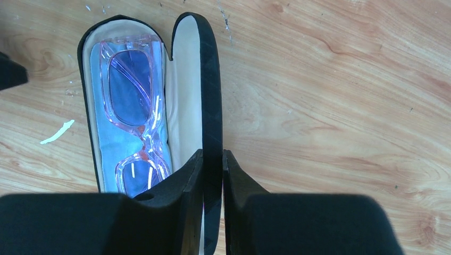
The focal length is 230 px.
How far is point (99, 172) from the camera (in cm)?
16.7
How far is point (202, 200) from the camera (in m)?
0.116
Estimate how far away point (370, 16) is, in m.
0.187
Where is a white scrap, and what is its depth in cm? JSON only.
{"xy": [68, 124], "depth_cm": 18.3}
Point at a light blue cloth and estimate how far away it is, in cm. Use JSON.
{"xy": [119, 143], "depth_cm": 16.2}
